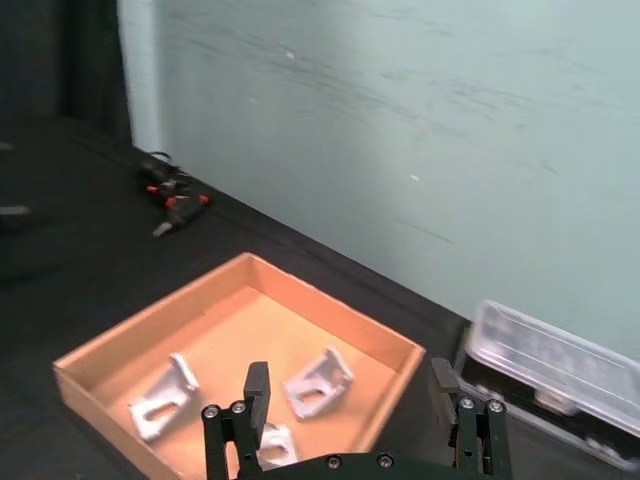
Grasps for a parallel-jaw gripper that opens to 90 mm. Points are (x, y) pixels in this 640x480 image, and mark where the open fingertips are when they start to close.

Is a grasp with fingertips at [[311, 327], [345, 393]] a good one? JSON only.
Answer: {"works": false, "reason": "finger_hits_object"}

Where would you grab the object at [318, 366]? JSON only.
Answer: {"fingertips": [[305, 364], [338, 418]]}

